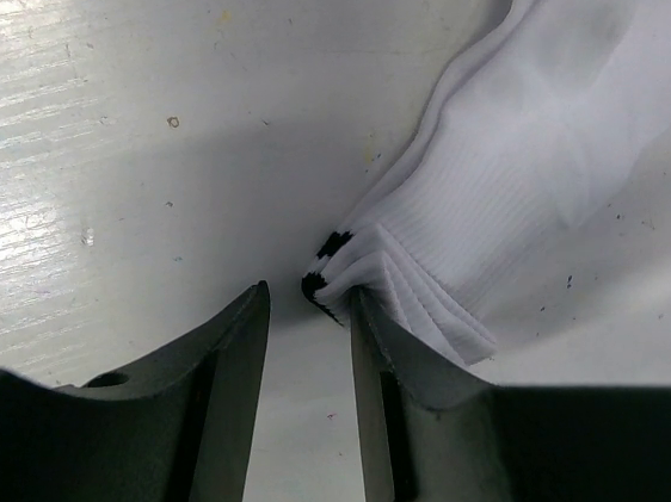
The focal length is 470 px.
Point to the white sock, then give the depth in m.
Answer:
[542,130], 0.156 m

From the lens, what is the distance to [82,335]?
0.14 meters

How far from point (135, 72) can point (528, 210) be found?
13.5 centimetres

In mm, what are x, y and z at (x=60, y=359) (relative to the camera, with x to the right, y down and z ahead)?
(-83, 33, 138)

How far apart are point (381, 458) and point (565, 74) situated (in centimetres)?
13.6

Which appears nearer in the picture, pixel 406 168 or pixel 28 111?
pixel 28 111

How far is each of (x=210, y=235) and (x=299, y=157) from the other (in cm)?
3.5

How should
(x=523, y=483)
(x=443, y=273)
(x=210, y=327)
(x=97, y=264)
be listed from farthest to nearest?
1. (x=443, y=273)
2. (x=97, y=264)
3. (x=210, y=327)
4. (x=523, y=483)

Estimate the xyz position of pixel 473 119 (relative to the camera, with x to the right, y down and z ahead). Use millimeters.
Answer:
(43, -41, 147)

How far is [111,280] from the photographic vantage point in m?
0.13

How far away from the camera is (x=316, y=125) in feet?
0.44

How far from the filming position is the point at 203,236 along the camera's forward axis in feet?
0.45

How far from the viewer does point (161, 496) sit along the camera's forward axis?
67mm

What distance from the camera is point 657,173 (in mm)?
192

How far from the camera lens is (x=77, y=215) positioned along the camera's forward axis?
0.12m

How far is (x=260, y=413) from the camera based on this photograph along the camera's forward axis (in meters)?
0.17

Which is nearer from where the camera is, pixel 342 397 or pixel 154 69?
pixel 154 69

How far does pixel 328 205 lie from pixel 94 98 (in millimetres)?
71
